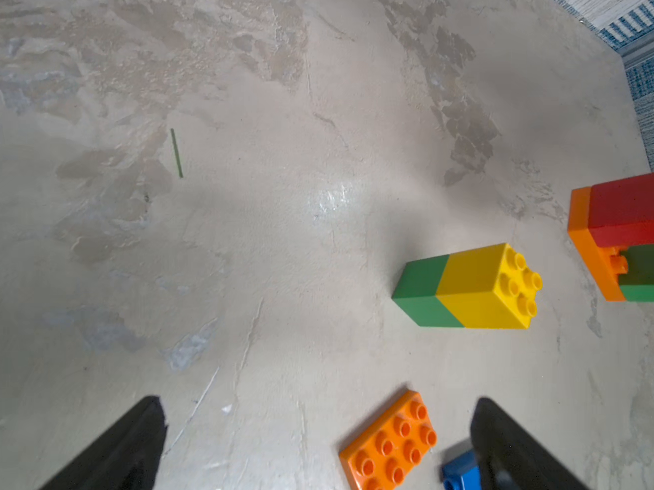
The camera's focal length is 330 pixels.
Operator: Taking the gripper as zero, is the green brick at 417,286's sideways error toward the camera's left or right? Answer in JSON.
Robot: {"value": "right"}
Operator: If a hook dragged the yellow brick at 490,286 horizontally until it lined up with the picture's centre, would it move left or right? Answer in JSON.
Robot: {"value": "left"}
